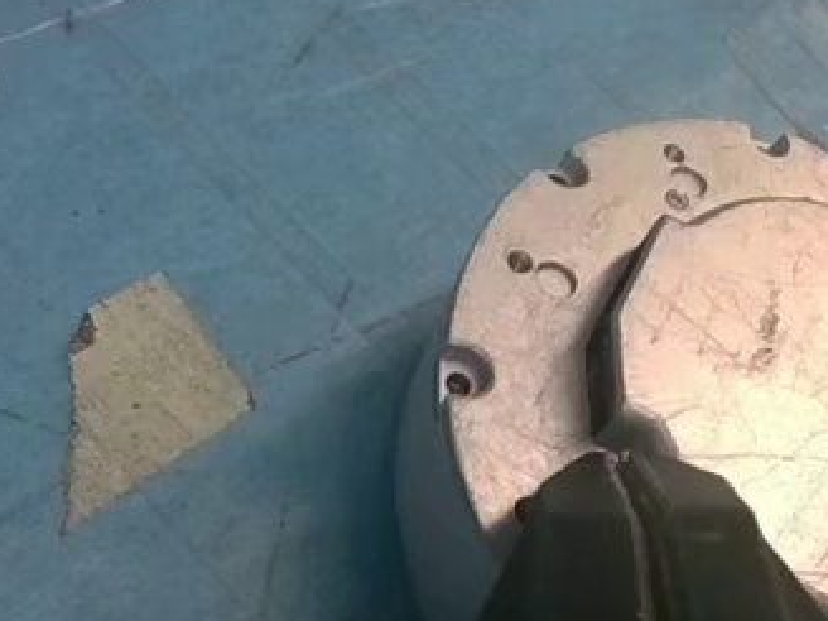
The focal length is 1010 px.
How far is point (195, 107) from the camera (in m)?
0.153
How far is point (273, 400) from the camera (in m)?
0.136
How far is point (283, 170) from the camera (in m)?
0.153
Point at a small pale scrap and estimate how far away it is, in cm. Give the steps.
Pixel: (155, 387)
Endpoints: (76, 336), (162, 467)
Size in pixels = sqrt((162 - 76)^2 + (467 - 336)^2) = 157 px
True size: about 2.1 cm
Depth = focal length * true size / size in pixels = 1010 * 2.1 / 157 = 13.5 cm
